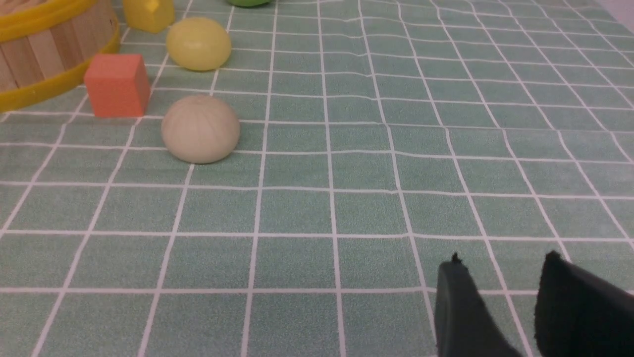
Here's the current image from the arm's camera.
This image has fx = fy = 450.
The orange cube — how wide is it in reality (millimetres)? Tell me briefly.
In reality, the orange cube is 47 mm wide.

